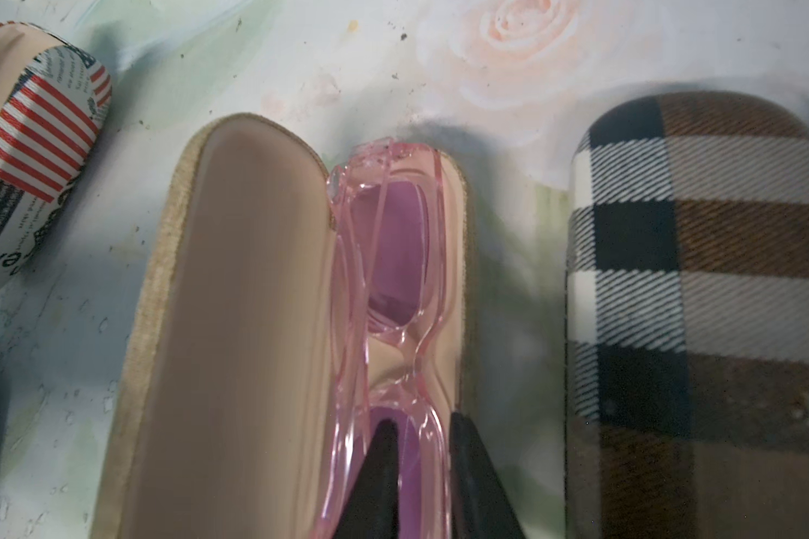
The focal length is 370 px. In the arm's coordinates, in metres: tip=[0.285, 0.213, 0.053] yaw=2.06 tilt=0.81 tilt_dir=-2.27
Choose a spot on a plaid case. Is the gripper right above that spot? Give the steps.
Plaid case: at (709, 281)
Spot straight below the gripper: (433, 421)
Offset right in the image ~ 0.070 m
Offset up in the image ~ 0.033 m
Image right, in the arm's axes = (cos(yaw), sin(yaw)) = (cos(2.06), sin(2.06)) = (-0.470, 0.883)
Image up, in the arm's axes = (-sin(yaw), cos(yaw)) = (-0.883, -0.470)
Move = offset right * image right + offset up * image up = 0.070 * (-0.470, 0.883) + 0.033 * (-0.883, -0.470) = (-0.062, 0.046) m
Goal = tip + move = (0.285, 0.213) + (-0.062, 0.046) = (0.223, 0.259) m
Length of the move = sqrt((-0.062)**2 + 0.046**2) = 0.077 m
Lined up (within 0.02 m)? 0.077 >= 0.02, so no
